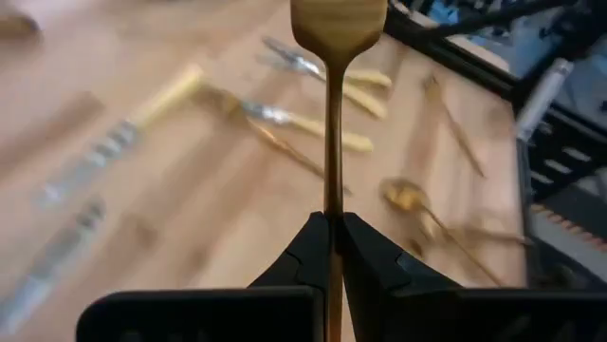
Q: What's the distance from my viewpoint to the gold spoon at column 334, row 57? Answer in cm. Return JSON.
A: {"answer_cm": 10.9}
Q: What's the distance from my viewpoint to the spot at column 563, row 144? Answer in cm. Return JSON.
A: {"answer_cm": 57.6}
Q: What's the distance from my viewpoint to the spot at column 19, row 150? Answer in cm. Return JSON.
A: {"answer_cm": 26.6}
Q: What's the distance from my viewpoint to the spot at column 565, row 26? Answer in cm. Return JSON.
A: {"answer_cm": 49.7}
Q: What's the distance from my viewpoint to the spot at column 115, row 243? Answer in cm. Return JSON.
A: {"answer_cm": 24.9}
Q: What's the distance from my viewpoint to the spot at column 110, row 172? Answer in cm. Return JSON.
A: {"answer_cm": 28.1}
